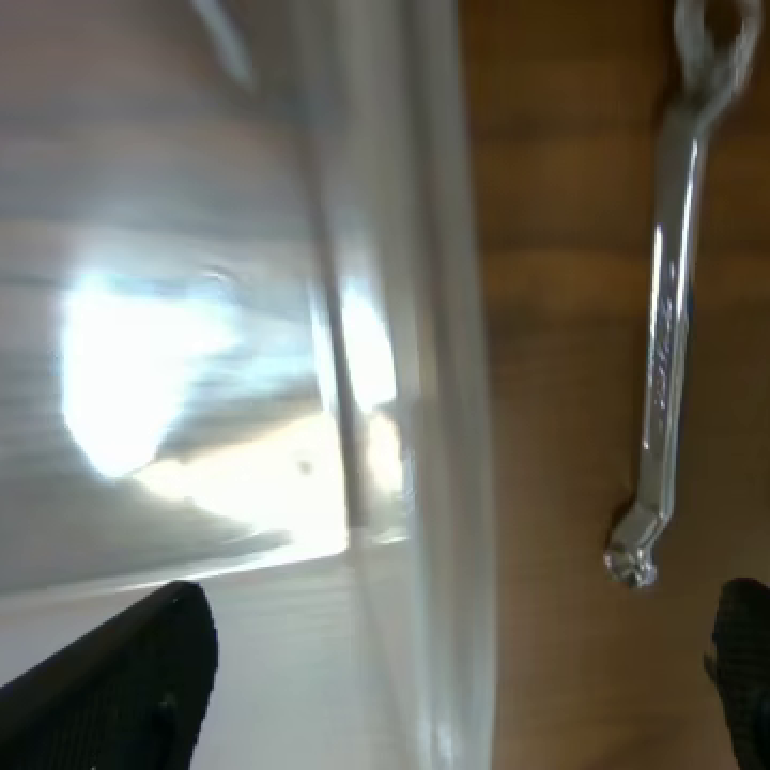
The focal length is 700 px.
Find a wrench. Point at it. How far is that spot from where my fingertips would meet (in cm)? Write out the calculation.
Where the fingertips would meet: at (450, 637), depth ~ 9.5 cm
Wrench: at (717, 71), depth ~ 15.1 cm
Ahead = object depth - fingertip depth = 15.1 - 9.5 = 5.6 cm
Right of the fingertips ~ 5.8 cm
Down from the fingertips ~ -10.3 cm
Straight-line distance = sqrt(ahead**2 + right**2 + down**2) = sqrt(5.6**2 + 5.8**2 + (-10.3)**2) = 13.1 cm
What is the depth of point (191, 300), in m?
0.155
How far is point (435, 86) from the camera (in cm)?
14.3
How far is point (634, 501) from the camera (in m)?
0.210
